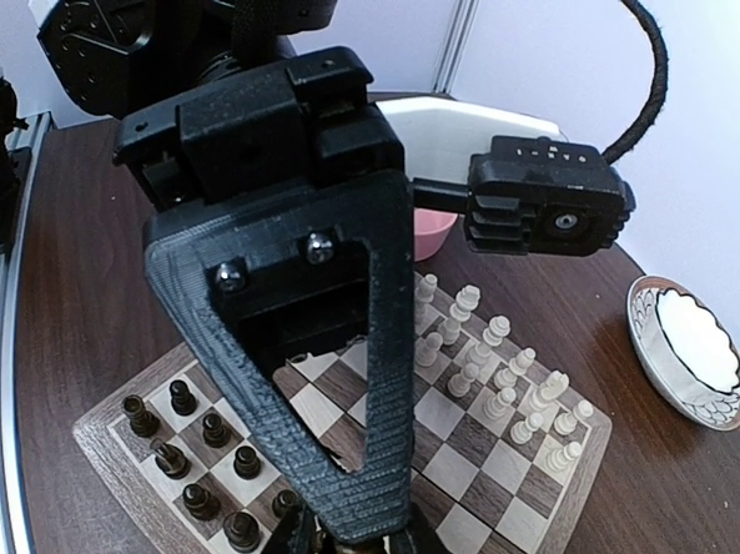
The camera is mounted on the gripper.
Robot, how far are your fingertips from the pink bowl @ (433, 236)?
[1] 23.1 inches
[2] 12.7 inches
2

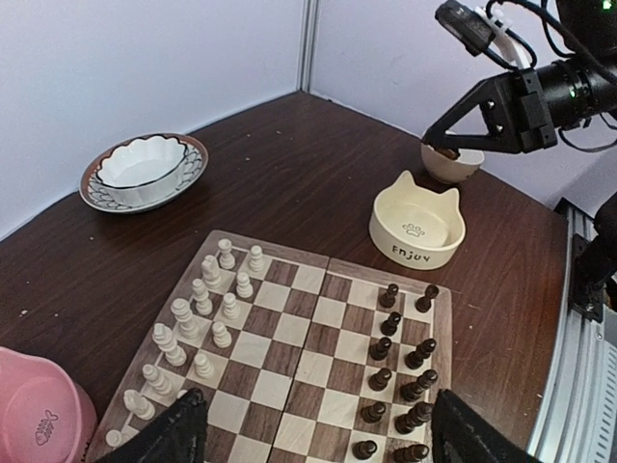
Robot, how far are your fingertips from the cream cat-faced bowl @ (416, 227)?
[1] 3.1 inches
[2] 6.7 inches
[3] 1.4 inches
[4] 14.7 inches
4

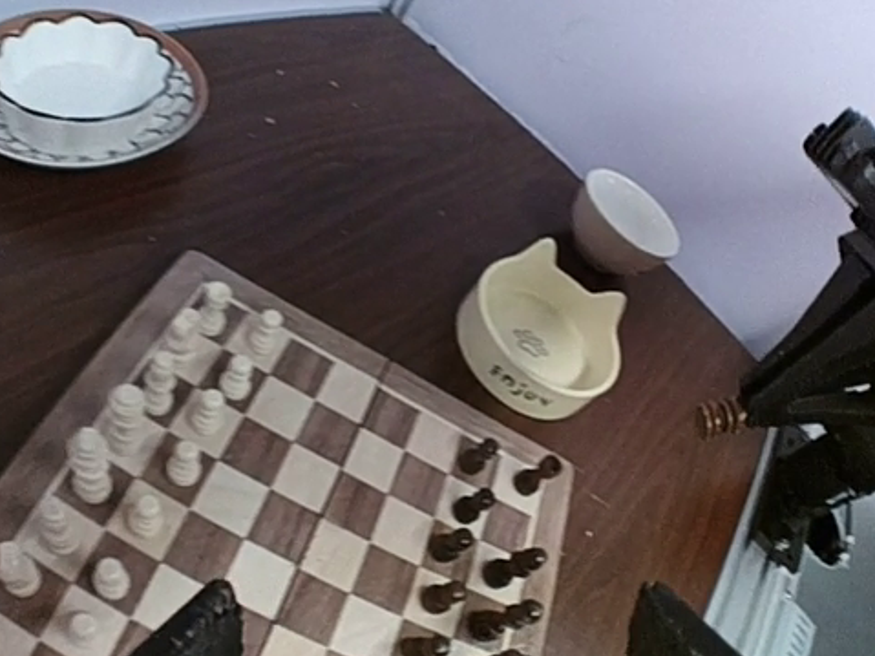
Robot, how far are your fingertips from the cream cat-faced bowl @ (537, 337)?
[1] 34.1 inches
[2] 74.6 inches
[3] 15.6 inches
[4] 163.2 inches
3

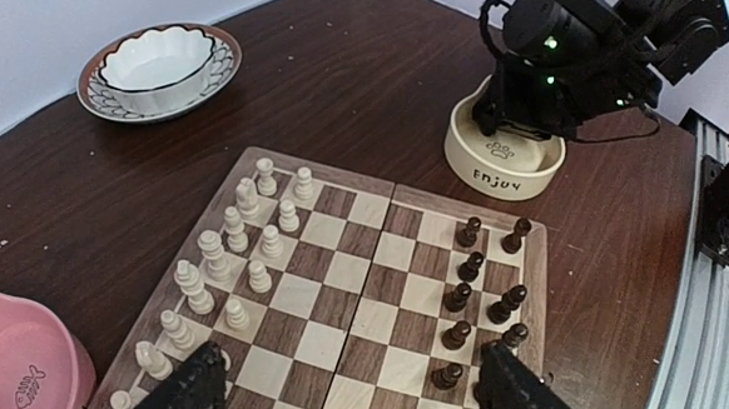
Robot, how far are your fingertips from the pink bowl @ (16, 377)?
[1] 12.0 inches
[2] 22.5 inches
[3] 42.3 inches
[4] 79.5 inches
1

